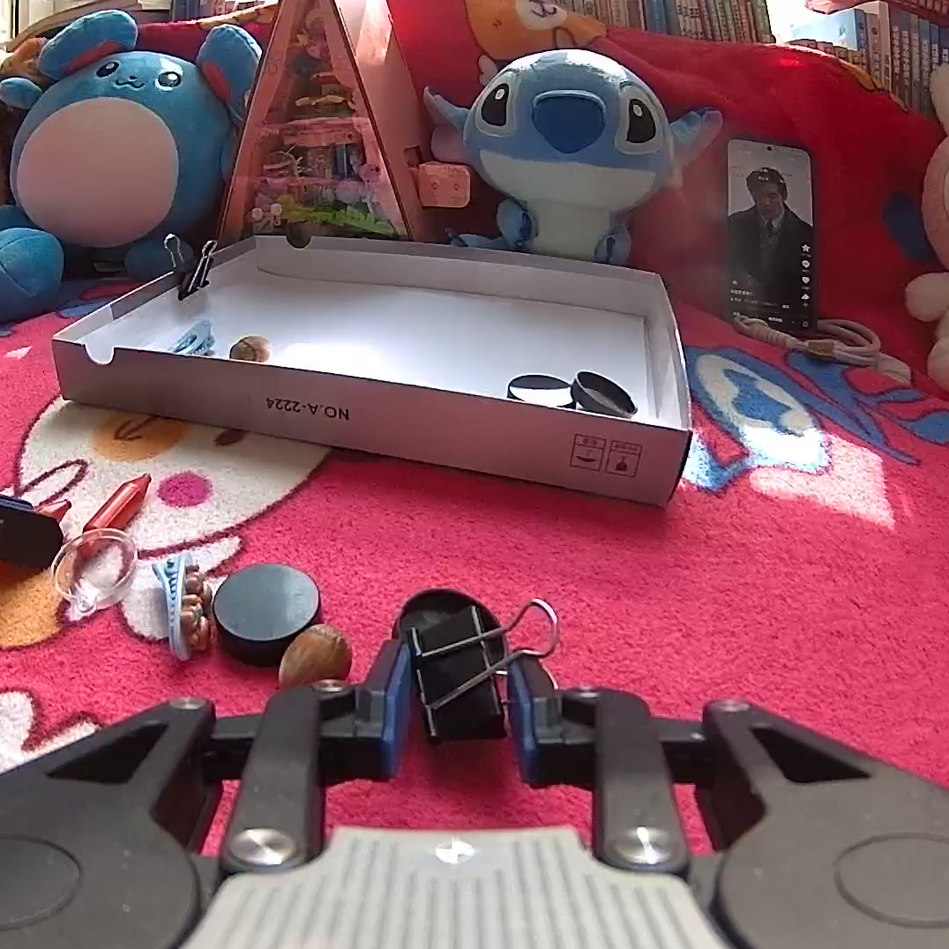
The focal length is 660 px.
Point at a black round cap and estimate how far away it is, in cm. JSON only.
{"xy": [266, 605], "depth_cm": 18.7}
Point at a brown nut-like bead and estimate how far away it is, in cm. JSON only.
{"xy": [320, 653], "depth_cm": 16.9}
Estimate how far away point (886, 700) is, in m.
0.169
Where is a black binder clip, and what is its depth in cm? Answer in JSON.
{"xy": [457, 645], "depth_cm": 14.4}
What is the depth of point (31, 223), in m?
0.432
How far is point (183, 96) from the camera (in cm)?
41.5
